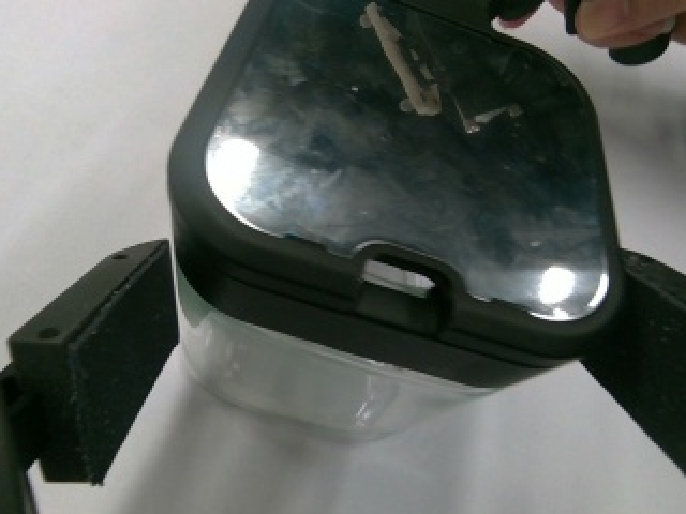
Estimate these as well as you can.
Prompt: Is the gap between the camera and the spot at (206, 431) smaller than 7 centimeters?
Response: No

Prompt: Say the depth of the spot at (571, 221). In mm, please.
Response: About 86 millimeters

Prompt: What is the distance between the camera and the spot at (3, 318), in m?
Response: About 0.127 meters

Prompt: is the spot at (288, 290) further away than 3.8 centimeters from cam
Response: Yes

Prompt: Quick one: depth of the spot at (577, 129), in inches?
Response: About 3.9 inches

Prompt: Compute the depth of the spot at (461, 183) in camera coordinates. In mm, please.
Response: About 81 millimeters

